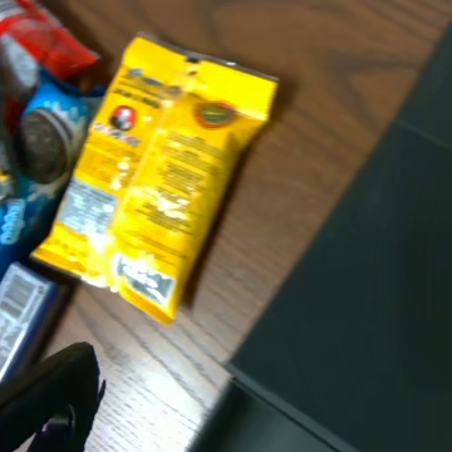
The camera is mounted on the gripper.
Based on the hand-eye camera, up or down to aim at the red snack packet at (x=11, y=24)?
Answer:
Up, in the camera frame.
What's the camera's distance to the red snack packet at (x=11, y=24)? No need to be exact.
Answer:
Close to 28 centimetres.
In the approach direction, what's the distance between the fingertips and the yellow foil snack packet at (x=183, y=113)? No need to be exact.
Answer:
Around 19 centimetres to go.
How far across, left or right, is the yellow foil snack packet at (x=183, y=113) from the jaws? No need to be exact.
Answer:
For the yellow foil snack packet at (x=183, y=113): 6 centimetres left.
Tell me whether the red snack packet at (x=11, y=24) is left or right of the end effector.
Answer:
The answer is left.
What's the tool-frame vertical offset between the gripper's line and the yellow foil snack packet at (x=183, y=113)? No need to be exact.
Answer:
Shift 3 centimetres up to line up.
